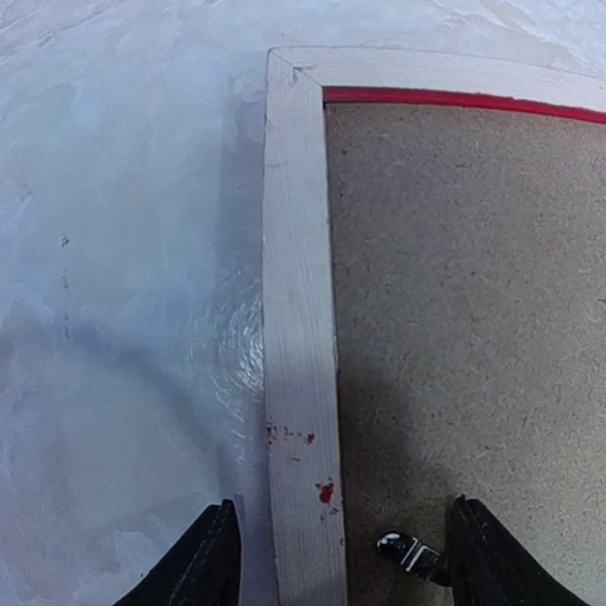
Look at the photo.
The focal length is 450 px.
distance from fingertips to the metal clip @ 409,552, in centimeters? Roughly 1.9 centimeters
